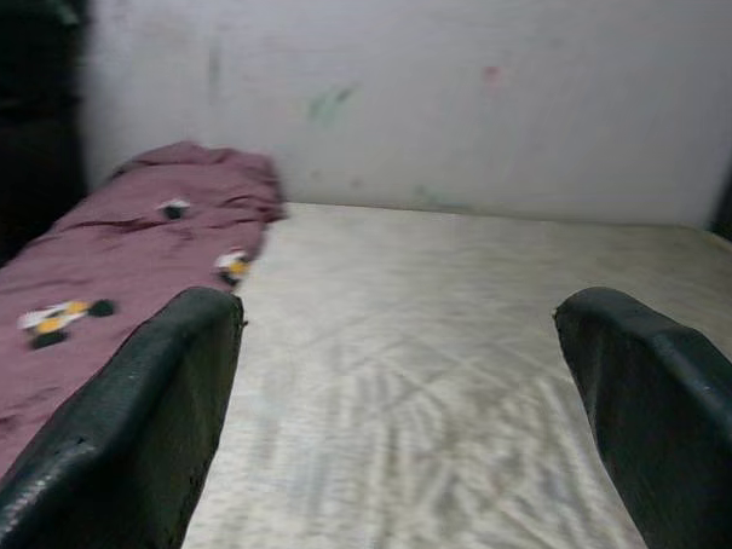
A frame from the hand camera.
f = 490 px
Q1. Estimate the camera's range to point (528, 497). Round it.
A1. 57 cm

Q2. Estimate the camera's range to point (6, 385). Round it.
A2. 66 cm

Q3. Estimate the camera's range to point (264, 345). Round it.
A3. 80 cm

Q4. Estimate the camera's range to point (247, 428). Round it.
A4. 63 cm

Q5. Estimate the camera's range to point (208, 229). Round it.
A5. 111 cm

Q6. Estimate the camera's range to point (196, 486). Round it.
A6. 8 cm

